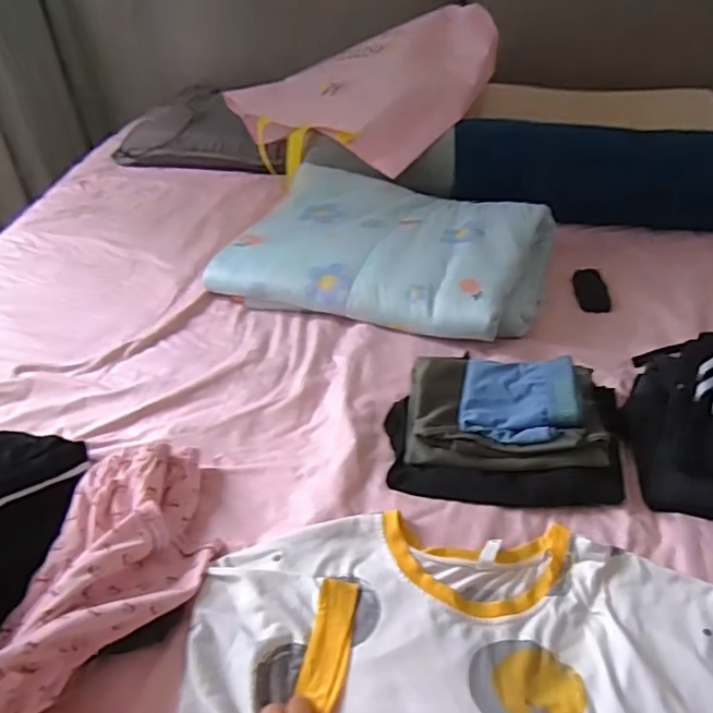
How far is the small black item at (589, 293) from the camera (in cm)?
107.8
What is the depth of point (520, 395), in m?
0.758
